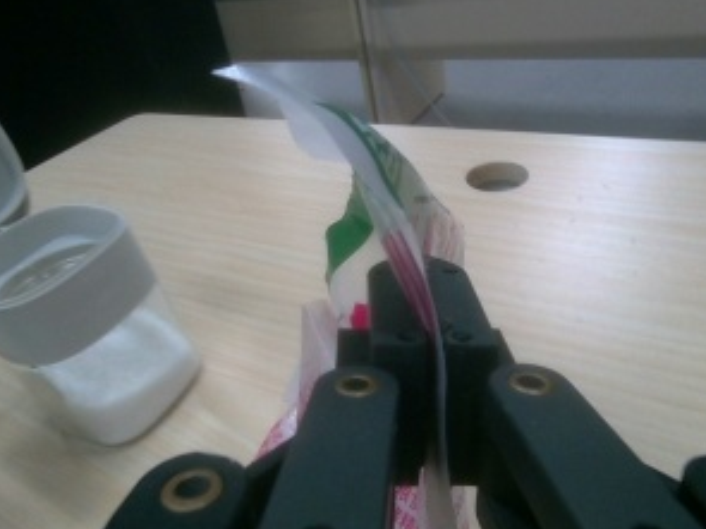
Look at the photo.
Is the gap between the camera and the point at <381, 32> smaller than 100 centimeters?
Nope
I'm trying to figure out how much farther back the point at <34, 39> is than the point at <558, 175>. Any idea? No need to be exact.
53 centimeters
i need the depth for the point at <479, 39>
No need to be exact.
162 centimeters
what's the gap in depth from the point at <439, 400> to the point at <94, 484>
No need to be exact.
18 centimeters
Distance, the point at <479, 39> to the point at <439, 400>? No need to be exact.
174 centimeters
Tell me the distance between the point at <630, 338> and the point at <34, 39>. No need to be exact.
107 centimeters
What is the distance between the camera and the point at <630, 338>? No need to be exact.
27 centimeters
